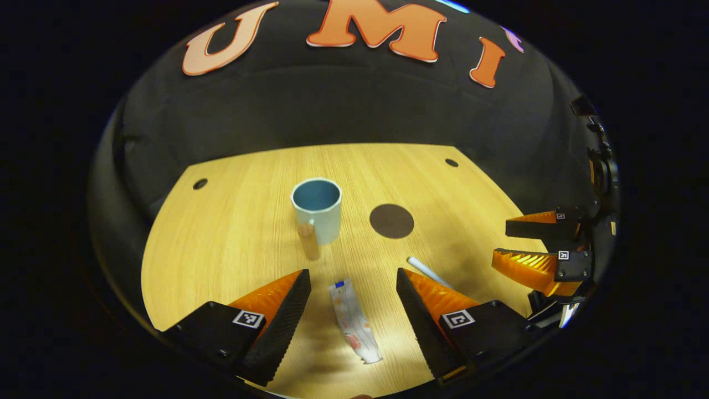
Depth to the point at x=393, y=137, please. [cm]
63.9

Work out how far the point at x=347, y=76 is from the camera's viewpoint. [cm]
39.9

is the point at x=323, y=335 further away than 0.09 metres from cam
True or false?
True.

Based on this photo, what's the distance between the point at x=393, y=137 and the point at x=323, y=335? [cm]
71.6

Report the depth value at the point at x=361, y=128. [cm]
58.0

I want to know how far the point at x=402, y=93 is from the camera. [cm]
48.0

